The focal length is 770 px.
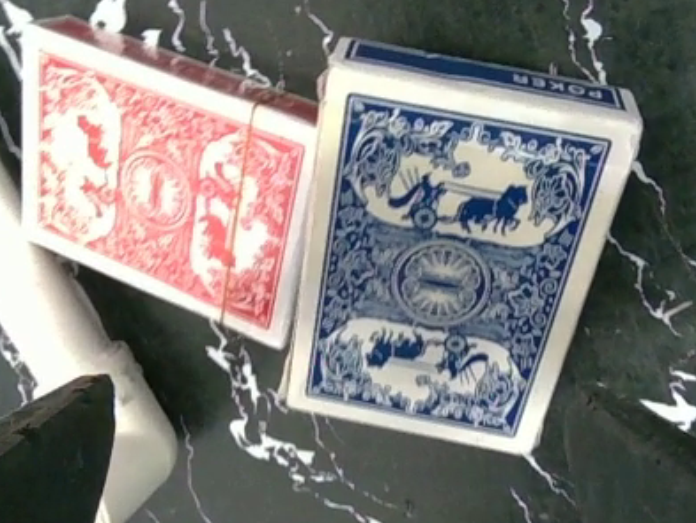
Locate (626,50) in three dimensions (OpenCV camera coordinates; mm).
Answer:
(60, -45, 166)

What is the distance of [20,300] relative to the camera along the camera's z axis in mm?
244

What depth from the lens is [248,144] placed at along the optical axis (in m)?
0.191

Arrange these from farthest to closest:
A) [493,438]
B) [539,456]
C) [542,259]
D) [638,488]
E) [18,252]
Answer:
[18,252] > [539,456] > [493,438] > [542,259] > [638,488]

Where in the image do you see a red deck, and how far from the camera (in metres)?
(162, 179), 0.205 metres

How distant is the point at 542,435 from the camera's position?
21.2 centimetres

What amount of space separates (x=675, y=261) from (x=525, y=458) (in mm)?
73

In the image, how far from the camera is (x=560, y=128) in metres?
0.156

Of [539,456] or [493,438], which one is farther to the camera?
[539,456]

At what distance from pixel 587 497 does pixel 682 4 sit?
0.101 metres

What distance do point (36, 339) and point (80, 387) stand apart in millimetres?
127

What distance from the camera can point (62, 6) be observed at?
21.8 centimetres

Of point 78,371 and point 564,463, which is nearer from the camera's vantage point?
point 564,463

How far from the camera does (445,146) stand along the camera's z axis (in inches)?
6.33

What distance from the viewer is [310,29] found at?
0.631 ft

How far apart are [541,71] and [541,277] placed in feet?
0.152

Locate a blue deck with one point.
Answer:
(454, 268)

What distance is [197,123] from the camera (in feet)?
0.636

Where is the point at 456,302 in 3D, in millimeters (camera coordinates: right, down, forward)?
(25, 10, 177)
